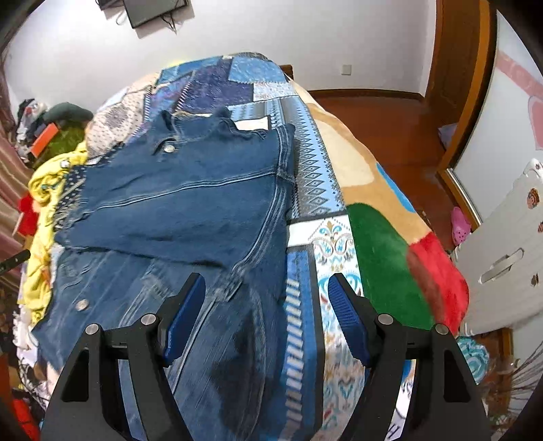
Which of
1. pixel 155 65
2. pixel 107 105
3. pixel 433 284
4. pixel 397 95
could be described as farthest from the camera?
pixel 397 95

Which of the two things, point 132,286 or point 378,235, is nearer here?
point 132,286

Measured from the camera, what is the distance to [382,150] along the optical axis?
1.074 meters

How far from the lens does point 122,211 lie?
273 mm

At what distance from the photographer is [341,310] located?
0.090 metres

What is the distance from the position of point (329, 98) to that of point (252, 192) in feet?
5.343

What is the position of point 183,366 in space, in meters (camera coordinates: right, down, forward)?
(-0.067, 0.113, 0.123)

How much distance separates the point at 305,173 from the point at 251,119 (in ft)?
0.721

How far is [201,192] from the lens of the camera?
0.828 ft

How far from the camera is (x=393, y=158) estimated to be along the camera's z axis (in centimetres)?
102.8

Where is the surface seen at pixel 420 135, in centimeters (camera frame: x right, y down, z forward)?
(107.3, -61.2, 113.6)

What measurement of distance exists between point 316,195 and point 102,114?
80.0 centimetres

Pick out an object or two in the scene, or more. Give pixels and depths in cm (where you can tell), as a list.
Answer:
- wooden door (458,67)
- bedspread (325,245): 21.7 cm

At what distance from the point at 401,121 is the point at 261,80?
4.051ft

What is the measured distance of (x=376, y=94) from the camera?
1460 millimetres

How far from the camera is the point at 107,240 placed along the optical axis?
24.4 cm

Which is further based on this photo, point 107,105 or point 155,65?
point 155,65

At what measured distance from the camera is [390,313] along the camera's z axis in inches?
6.51
